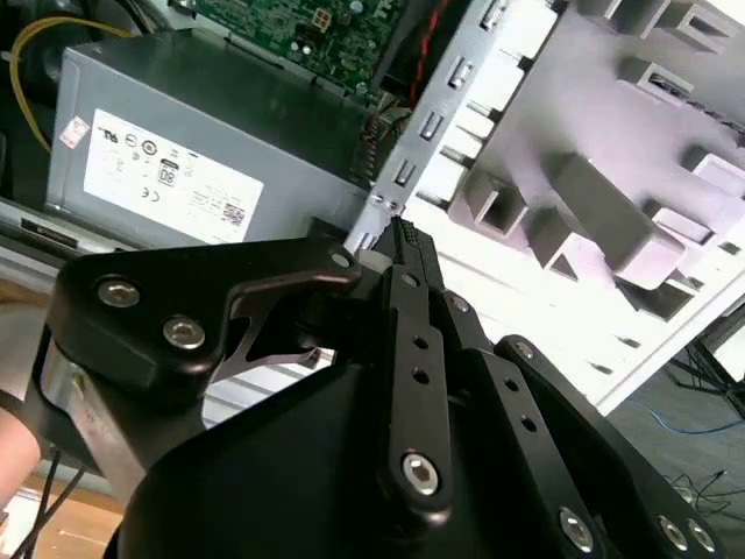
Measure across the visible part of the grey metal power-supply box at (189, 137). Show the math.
Physical span ≈ 16.4 cm
Edges: (54, 146), (361, 127)
Span in pixels = √((361 - 54)² + (146 - 127)²) = 308 px
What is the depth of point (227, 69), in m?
0.265
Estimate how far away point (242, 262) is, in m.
0.098
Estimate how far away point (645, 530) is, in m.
0.079
